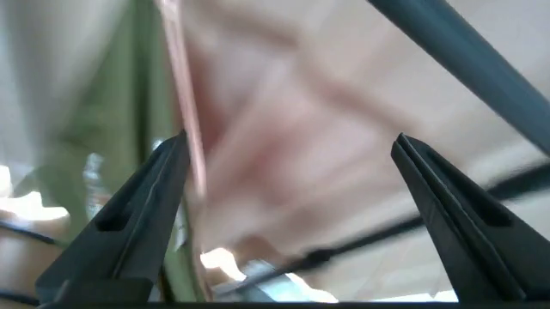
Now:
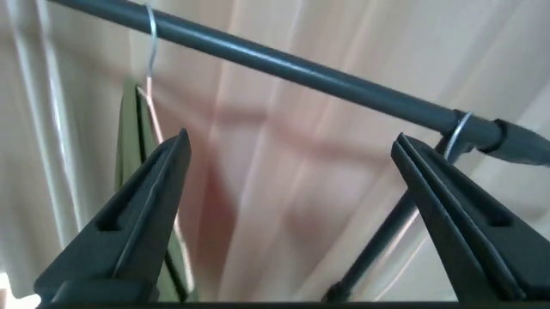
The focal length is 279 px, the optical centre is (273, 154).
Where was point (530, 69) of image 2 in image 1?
out of view
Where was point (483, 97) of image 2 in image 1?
hidden
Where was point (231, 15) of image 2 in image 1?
out of view
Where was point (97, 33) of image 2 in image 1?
out of view
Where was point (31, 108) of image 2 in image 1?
out of view
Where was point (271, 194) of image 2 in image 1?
[258, 128]
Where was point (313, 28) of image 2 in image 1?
out of view
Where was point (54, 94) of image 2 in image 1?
out of view
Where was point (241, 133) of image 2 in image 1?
[247, 54]
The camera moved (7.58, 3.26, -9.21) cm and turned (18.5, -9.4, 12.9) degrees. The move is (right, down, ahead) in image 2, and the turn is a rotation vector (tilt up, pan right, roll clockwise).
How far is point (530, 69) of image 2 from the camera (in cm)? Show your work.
In image 1: out of view, so can't triangulate
Estimated depth ≈ 45.2 cm
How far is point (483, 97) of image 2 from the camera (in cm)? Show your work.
In image 1: hidden, so can't triangulate
Estimated depth ≈ 48.8 cm
